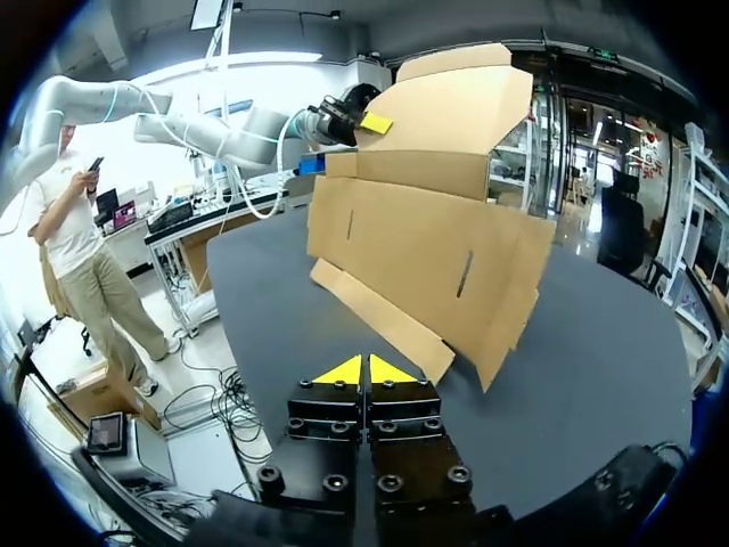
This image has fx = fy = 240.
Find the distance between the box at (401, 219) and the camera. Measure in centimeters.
Somewhere near 26.1cm.
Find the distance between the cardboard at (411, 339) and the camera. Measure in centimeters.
Somewhere near 25.0cm.
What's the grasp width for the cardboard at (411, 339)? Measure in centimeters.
3.7cm wide.
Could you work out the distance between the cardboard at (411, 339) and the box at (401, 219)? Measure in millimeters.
Close to 132mm.
